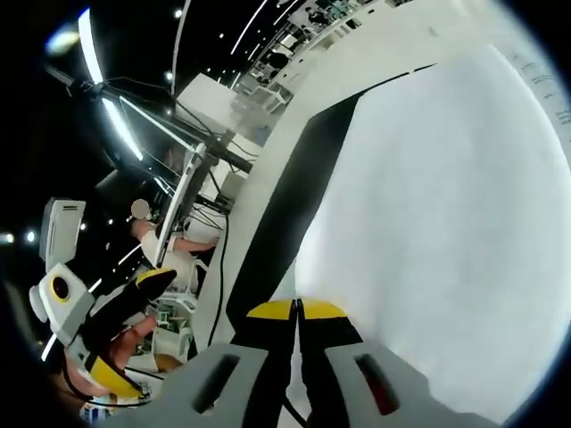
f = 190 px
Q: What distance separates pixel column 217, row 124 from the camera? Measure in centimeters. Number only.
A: 353.7
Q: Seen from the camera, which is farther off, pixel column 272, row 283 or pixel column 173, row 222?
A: pixel column 173, row 222
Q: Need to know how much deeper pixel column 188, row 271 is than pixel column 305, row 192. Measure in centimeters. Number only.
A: 108.3
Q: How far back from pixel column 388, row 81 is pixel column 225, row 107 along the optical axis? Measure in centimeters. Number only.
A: 331.9
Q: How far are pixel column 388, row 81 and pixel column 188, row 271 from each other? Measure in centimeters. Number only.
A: 155.1
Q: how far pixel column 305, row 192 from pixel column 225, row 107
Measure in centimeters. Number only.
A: 434.6
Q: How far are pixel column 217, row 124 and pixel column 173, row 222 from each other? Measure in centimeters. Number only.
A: 407.3
